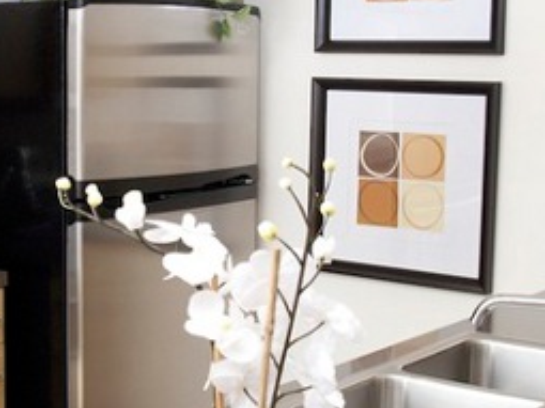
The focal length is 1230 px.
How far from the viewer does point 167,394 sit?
3624mm

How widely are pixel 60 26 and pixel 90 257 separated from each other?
625 millimetres

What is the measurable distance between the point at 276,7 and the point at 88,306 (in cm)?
119

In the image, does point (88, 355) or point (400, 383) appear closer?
point (400, 383)

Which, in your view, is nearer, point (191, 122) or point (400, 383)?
point (400, 383)

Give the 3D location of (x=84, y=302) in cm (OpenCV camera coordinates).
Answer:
(-51, 27, 330)

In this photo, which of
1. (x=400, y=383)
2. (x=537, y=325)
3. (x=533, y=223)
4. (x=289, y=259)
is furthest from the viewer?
(x=533, y=223)

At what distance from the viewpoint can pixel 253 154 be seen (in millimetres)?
3897

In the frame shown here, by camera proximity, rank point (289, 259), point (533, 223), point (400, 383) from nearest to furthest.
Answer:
point (289, 259) → point (400, 383) → point (533, 223)

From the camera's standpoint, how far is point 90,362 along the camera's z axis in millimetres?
3354

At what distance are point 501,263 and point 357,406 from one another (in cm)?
146

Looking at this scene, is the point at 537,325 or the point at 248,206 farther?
the point at 248,206

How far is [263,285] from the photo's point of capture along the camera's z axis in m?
1.05

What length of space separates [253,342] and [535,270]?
101 inches

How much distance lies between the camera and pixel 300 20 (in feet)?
12.7

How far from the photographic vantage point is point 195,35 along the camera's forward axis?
3571 mm

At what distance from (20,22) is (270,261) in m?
2.42

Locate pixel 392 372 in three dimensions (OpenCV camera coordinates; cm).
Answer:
(22, 31, 229)

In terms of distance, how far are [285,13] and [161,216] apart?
0.81 m

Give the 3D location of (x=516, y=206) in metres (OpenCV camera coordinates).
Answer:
(0.67, 0.01, 3.51)

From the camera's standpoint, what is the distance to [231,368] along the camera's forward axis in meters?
1.07

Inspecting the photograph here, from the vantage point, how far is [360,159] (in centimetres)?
373

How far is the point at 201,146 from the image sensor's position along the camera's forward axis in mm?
3647
